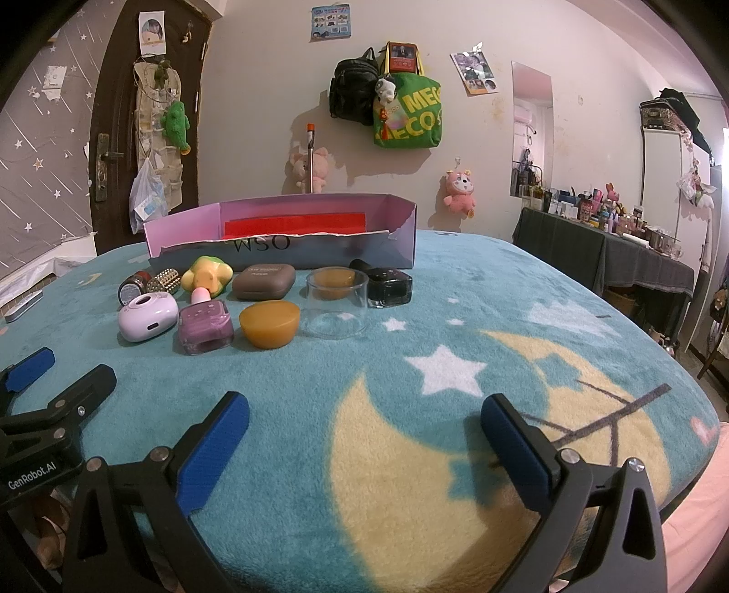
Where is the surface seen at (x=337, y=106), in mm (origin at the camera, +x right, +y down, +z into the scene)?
(-126, -965, 1016)

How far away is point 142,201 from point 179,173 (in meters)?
0.36

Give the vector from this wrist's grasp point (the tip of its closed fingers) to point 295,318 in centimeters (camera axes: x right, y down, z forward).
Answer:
(-4.0, -3.5, 2.6)

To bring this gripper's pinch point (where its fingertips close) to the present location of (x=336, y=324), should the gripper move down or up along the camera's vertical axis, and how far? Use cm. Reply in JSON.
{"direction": "up", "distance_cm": 3.2}

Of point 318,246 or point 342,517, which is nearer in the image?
point 342,517

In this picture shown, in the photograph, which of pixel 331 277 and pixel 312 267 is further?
pixel 312 267

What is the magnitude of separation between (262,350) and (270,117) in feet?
4.83

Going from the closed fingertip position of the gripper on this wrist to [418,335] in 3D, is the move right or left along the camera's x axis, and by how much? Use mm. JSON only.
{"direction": "right", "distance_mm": 32}

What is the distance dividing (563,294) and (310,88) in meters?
1.46

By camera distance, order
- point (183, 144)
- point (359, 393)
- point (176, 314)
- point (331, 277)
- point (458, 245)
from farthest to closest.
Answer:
1. point (183, 144)
2. point (458, 245)
3. point (331, 277)
4. point (176, 314)
5. point (359, 393)

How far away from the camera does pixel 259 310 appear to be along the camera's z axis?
16.2cm

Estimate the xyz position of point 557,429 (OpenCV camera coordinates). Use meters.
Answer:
(0.086, 0.051, 0.096)

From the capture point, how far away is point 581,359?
0.14 m

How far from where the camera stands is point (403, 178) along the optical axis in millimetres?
1282

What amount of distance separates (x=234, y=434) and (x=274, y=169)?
57.68 inches

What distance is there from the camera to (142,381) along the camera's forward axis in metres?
0.12

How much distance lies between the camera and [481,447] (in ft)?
0.31

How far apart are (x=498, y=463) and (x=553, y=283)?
0.27m

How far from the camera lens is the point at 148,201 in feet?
2.52

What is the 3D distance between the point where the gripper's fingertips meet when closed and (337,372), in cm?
1.9

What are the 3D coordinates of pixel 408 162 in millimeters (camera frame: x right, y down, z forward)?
(218, -775, 1244)

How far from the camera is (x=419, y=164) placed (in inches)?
49.18

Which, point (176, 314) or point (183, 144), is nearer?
point (176, 314)

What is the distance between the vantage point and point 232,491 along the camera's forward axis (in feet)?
0.24

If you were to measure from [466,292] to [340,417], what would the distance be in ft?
0.56

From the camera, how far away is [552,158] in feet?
3.87

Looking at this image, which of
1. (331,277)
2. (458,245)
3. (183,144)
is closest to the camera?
(331,277)
